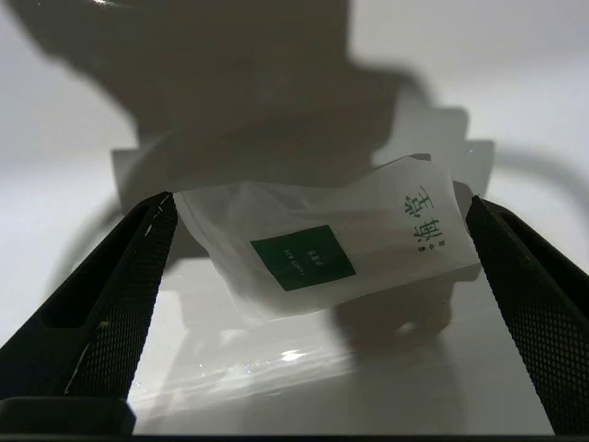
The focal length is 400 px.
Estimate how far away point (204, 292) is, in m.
0.156
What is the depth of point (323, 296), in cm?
14.6
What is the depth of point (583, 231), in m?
0.158
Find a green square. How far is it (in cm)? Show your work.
Pixel: (304, 256)
Edge pixels: (266, 267), (342, 249)
Apparent size = sqrt((342 - 266)^2 + (267 - 249)^2) = 78 px
Real size: about 2.6 cm
Distance from the camera = focal length * real size / apparent size = 400 * 2.6 / 78 = 13.3 cm
